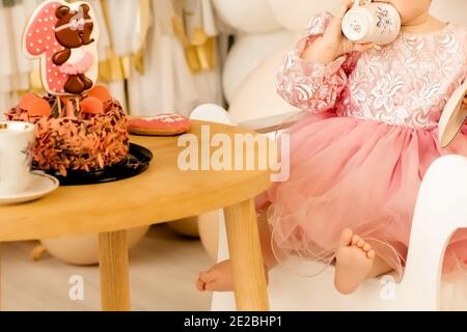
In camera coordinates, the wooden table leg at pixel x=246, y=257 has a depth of 208 cm.
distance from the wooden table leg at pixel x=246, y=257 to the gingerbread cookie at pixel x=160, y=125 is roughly 37 cm
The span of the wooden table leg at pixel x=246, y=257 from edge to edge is 5 cm.
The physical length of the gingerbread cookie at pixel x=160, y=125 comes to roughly 12 cm.
